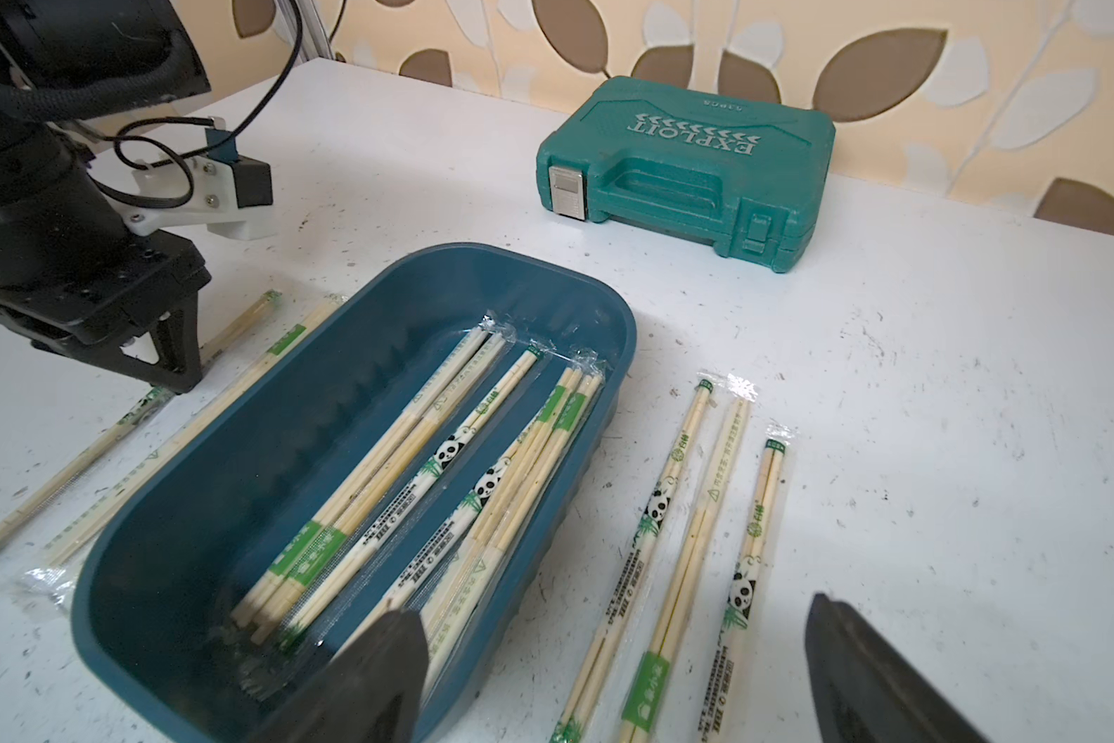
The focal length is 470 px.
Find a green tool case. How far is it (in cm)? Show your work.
Position in the image: (688, 167)
Endpoints: (558, 129), (822, 198)
Span in the image = sqrt((822 - 558)^2 + (198 - 129)^2) = 273 px
True span: about 24.2 cm
Distance = focal length * true span / span in the image = 470 * 24.2 / 273 = 41.7 cm
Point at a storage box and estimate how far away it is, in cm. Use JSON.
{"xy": [214, 503], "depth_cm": 23.1}
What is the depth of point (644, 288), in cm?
39.0
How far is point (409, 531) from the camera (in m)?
0.256
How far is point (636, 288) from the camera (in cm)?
39.0
